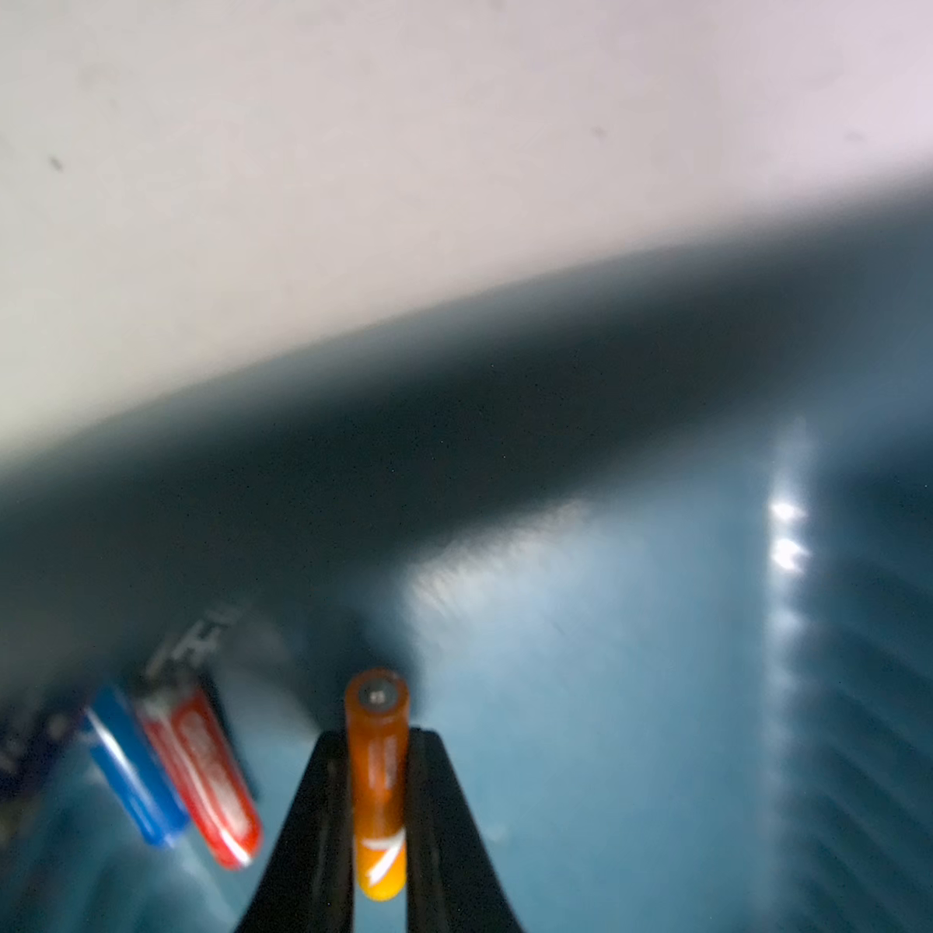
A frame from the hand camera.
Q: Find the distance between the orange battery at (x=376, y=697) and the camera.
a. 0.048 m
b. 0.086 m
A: b
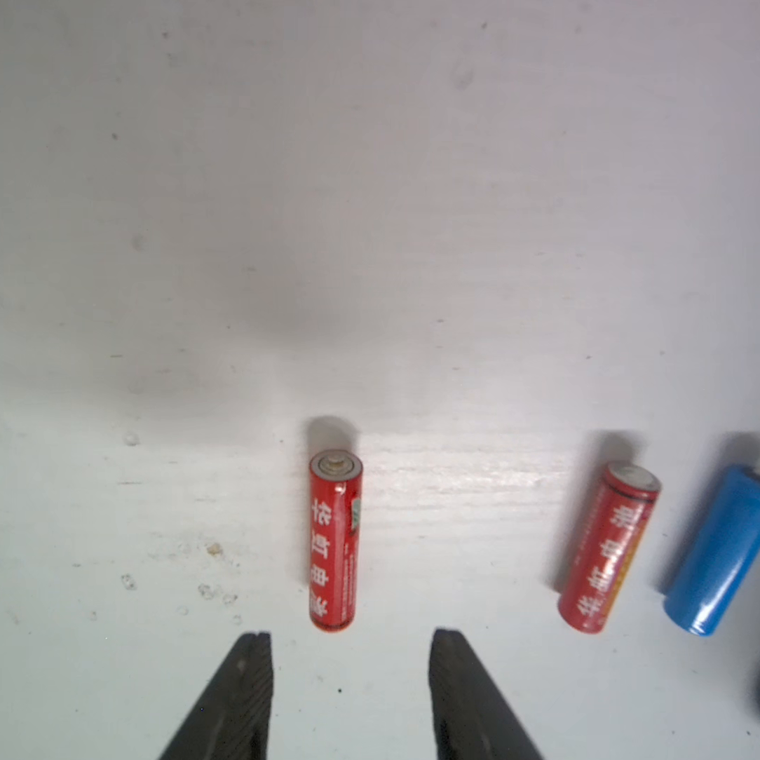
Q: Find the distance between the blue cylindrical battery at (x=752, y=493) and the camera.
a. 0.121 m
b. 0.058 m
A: a
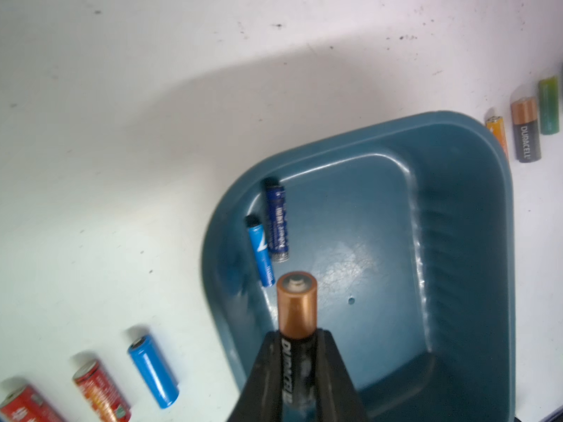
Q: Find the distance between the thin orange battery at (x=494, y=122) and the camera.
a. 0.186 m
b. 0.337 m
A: a
